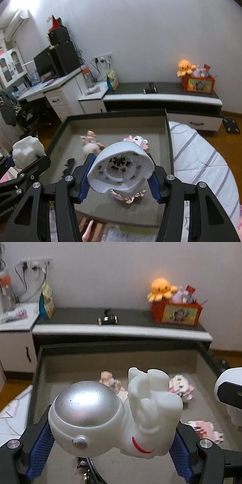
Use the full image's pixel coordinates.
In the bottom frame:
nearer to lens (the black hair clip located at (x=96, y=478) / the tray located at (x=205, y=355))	the black hair clip
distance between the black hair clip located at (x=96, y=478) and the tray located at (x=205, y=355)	0.261 metres
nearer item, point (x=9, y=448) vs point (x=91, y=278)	point (x=9, y=448)
